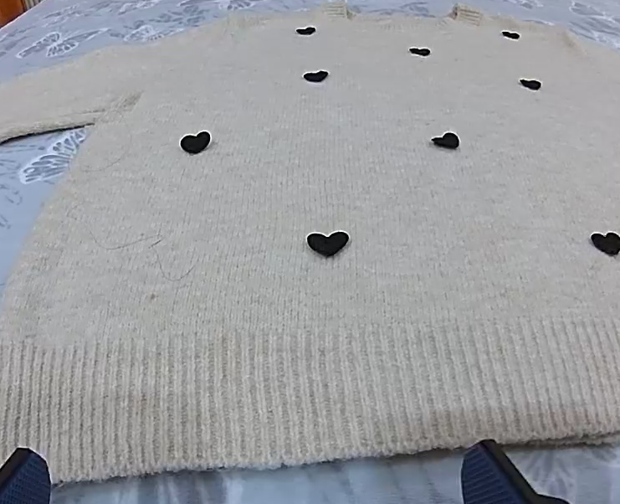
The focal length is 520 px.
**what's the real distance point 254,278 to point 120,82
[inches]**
That's roughly 12.3 inches.

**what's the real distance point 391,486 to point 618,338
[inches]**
That's roughly 5.1 inches.

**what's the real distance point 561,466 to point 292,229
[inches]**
That's roughly 7.0 inches.

